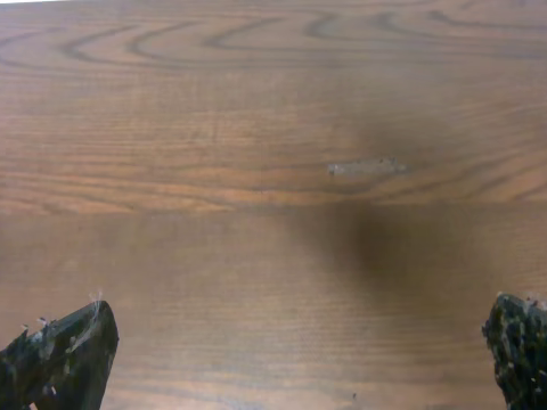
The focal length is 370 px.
Input: quick check: the spot at (x=213, y=300) or the spot at (x=407, y=119) closer to cam?
Output: The spot at (x=213, y=300).
Input: Could you check which is nearer to the camera, the spot at (x=27, y=52) or the spot at (x=109, y=236)?
Output: The spot at (x=109, y=236).
Input: depth of the spot at (x=13, y=21) relative to the spot at (x=299, y=265), how much more
A rough figure will do.
Output: 0.20m.
Input: what's the real distance the spot at (x=27, y=52) to the spot at (x=213, y=300)
A rough figure will do.
Output: 0.44m.
